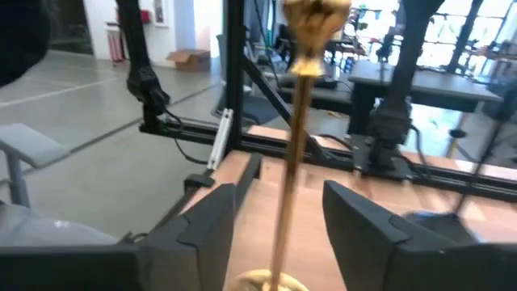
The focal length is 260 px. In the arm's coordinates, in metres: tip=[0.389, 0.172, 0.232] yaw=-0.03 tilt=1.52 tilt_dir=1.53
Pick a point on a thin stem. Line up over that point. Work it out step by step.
Thin stem: at (295, 121)
Going straight down, the gripper lands at: (281, 191)
Offset right in the image ≈ 0.003 m
Offset up in the image ≈ 0.007 m
Image right, in the arm's axes = (cos(yaw), sin(yaw)) = (cos(-0.03), sin(-0.03)) = (1.000, -0.030)
Image up, in the arm's axes = (-sin(yaw), cos(yaw)) = (0.030, 1.000)
Move = offset right * image right + offset up * image up = 0.003 * (1.000, -0.030) + 0.007 * (0.030, 1.000) = (0.003, 0.007) m
Goal = tip + move = (0.389, 0.172) + (0.003, 0.007) = (0.392, 0.179) m
Distance to move = sqrt(0.003^2 + 0.007^2) = 0.008 m
Lined up already (within 0.02 m)? 0.008 < 0.02, so yes
